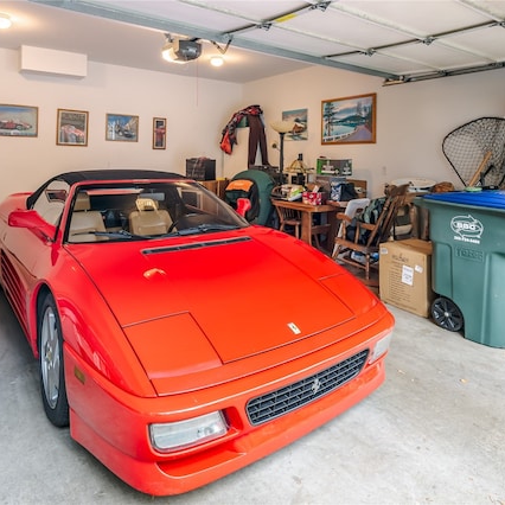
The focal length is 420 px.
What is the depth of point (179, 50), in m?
3.865
